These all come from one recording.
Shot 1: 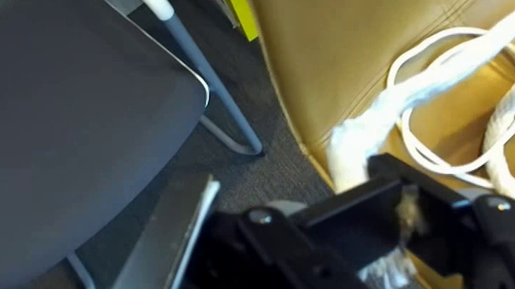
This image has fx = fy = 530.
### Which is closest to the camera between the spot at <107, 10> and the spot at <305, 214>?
the spot at <305, 214>

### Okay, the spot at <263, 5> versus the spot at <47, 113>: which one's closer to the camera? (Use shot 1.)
the spot at <263, 5>

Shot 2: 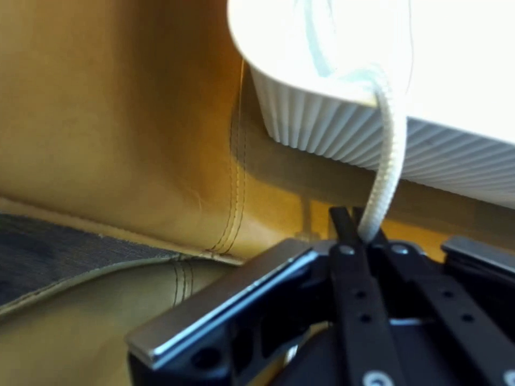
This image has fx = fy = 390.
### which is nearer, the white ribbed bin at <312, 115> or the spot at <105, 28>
the spot at <105, 28>

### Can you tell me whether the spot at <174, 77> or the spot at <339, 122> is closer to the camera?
the spot at <339, 122>

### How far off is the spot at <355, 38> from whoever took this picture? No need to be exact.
0.28 m

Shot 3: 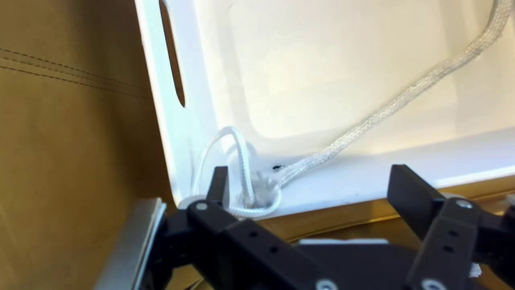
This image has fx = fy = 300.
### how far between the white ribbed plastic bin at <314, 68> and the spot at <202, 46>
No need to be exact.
0.14 m

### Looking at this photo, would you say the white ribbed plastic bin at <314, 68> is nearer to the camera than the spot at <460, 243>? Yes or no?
no

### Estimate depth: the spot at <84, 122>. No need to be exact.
0.23 m

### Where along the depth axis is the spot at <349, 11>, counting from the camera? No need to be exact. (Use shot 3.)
0.35 m

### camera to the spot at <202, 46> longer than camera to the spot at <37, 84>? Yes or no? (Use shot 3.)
yes

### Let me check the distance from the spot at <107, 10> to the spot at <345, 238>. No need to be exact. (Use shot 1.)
1.00 m

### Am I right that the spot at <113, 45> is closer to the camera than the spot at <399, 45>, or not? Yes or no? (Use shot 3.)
yes

